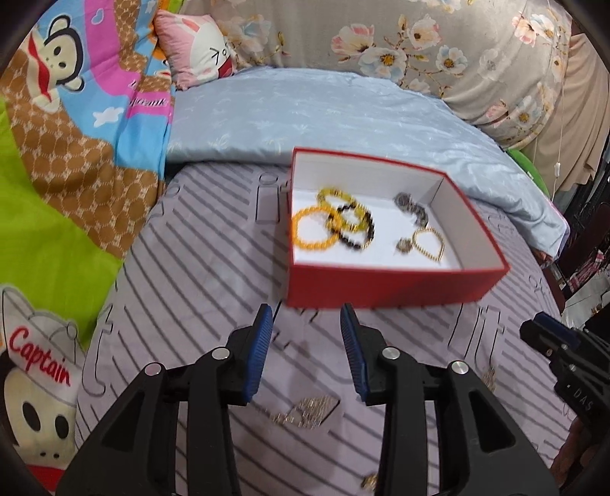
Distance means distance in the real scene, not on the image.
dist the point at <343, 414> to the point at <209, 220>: 243 mm
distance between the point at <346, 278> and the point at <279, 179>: 214 mm
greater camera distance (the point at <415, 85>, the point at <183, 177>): the point at <415, 85>
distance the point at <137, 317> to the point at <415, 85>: 1291 mm
